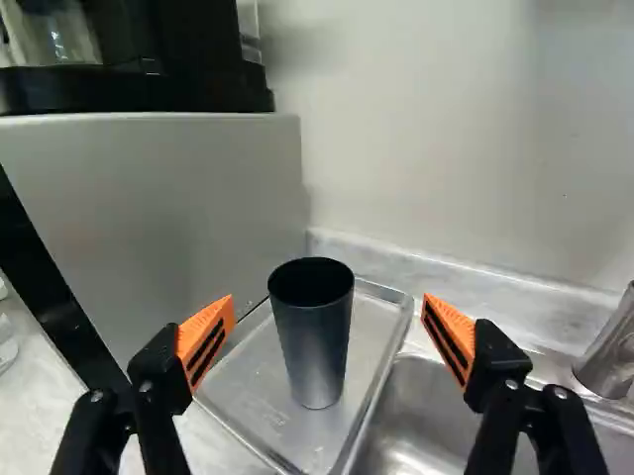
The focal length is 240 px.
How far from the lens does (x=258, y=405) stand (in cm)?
29.2

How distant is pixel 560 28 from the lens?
0.852 feet

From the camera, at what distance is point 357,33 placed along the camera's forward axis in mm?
364

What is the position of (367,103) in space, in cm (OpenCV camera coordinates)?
(6.8, -24.2, 39.8)

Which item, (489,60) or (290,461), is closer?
(290,461)

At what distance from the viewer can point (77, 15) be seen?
253 mm

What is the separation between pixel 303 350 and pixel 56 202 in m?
0.234

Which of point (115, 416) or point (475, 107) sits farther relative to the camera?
point (475, 107)

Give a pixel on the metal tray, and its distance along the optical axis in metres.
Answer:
(243,421), 0.275 metres

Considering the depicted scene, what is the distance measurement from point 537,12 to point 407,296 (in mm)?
420

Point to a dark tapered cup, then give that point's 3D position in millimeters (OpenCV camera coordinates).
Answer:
[315, 336], at (-10, 85, 223)

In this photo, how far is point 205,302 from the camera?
0.314m

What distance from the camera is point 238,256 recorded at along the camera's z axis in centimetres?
34.5

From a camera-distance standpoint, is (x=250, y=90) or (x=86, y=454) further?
(x=250, y=90)

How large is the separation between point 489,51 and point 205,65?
358 millimetres

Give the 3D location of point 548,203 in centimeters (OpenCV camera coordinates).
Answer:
(31.7, -6.2, 33.3)

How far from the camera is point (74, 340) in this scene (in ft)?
0.663

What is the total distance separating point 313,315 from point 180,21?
1.087ft

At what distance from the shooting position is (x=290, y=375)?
273 mm
